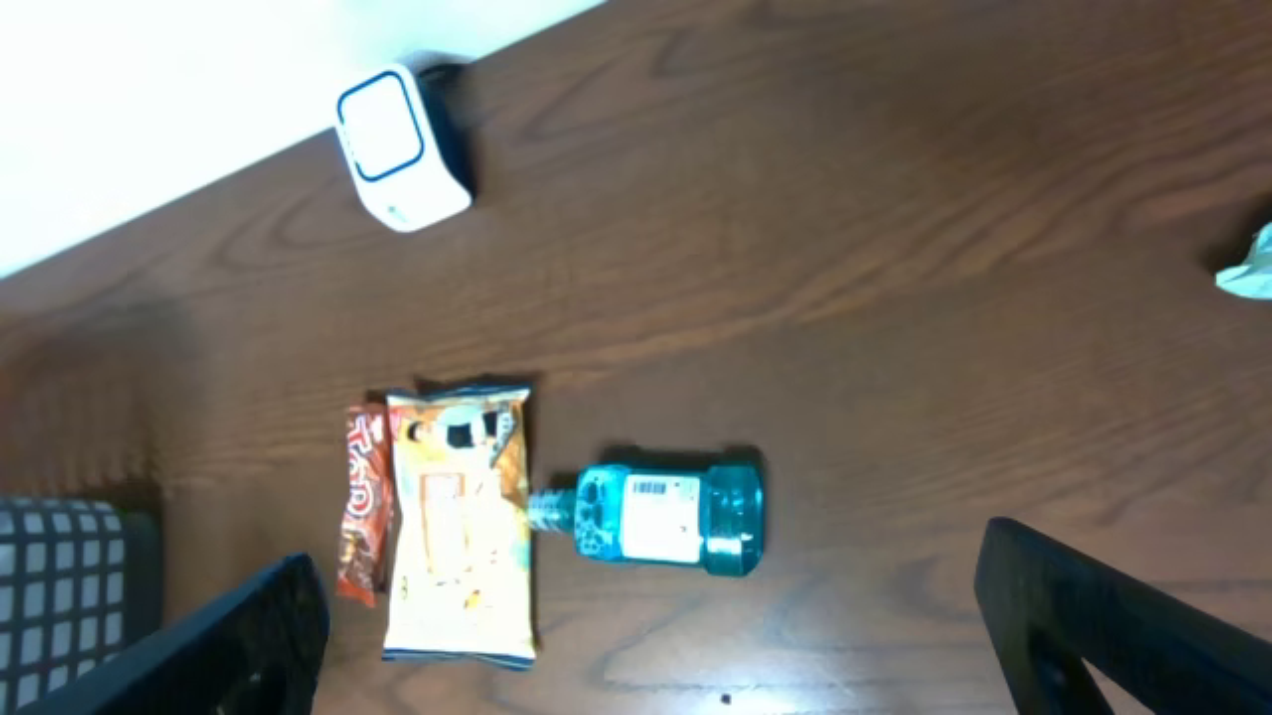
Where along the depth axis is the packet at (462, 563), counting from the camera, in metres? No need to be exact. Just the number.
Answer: 0.51
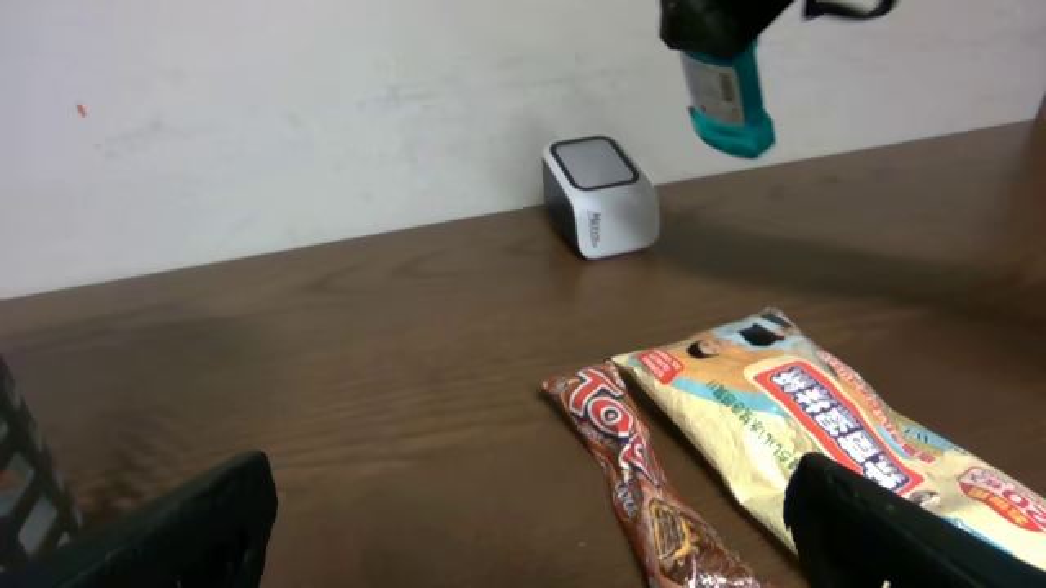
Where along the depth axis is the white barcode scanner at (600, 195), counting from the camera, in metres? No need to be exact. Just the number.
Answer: 0.50
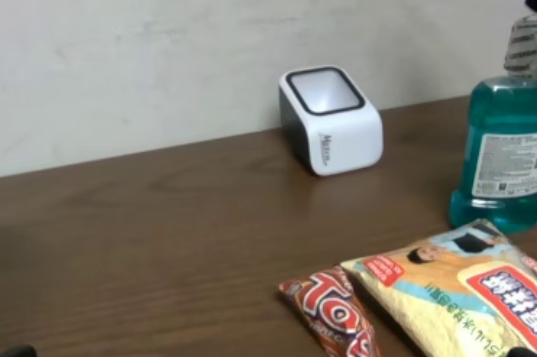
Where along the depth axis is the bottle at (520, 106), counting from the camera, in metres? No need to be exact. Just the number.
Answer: 0.35
